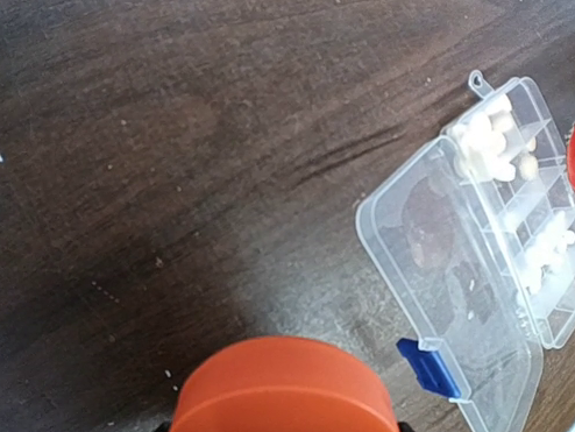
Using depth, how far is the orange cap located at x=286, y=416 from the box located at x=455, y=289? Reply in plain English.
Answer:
Straight-line distance, the orange cap located at x=286, y=416 to the box located at x=455, y=289: 4.7 in.
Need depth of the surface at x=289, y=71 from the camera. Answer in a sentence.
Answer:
The camera is separated from the surface at x=289, y=71 by 5.5 in.
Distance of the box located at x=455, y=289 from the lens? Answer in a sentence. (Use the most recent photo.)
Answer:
As far as I can tell, the box located at x=455, y=289 is 6.2 in from the camera.
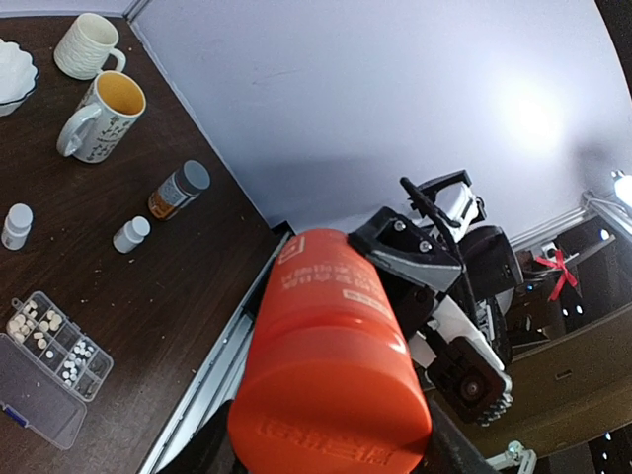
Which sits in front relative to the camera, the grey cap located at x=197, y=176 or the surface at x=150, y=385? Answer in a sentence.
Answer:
In this photo, of the grey cap located at x=197, y=176 and the surface at x=150, y=385, the one closer to the camera is the surface at x=150, y=385.
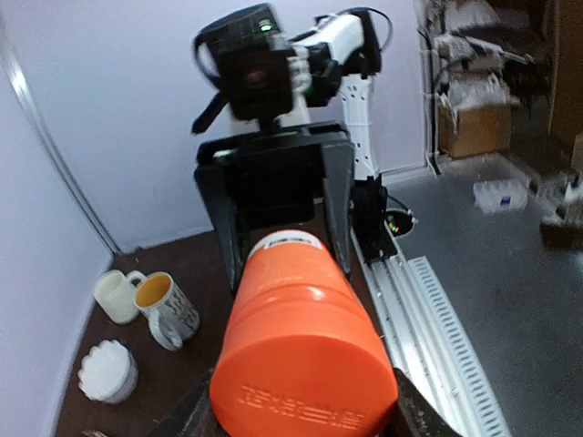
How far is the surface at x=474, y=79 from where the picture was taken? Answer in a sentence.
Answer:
Measured from the camera, the surface at x=474, y=79 is 26.4 in away.
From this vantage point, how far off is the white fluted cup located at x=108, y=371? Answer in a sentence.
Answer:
Relative to the camera, the white fluted cup located at x=108, y=371 sits at a depth of 19.2 in.
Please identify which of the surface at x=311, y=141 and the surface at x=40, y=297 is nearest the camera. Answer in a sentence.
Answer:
From the camera's viewpoint, the closer of the surface at x=311, y=141 and the surface at x=40, y=297 is the surface at x=311, y=141.
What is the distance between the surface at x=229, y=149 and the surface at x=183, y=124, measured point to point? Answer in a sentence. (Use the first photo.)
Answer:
distance from the surface at x=229, y=149 to the surface at x=183, y=124 is roughly 0.7 in
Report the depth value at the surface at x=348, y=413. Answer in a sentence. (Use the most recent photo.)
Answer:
The picture puts the surface at x=348, y=413 at a depth of 2.8 in.
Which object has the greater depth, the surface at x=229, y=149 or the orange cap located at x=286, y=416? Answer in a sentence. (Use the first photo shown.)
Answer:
Between the surface at x=229, y=149 and the orange cap located at x=286, y=416, the one lying at greater depth is the surface at x=229, y=149.
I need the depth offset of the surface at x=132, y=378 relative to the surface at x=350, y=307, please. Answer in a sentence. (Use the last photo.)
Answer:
Taking the surface at x=350, y=307 as the reference, the surface at x=132, y=378 is farther away by 15.5 in.
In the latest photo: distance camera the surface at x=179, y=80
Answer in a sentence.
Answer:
The depth of the surface at x=179, y=80 is 24.7 in.
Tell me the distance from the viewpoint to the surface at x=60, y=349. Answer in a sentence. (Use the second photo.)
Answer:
Seen from the camera, the surface at x=60, y=349 lies at a depth of 11.0 in.
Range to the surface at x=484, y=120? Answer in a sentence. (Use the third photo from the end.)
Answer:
Relative to the camera, the surface at x=484, y=120 sits at a depth of 6.1 in.
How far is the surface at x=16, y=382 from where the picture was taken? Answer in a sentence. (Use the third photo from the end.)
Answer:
The surface at x=16, y=382 has a depth from the camera of 4.1 in.
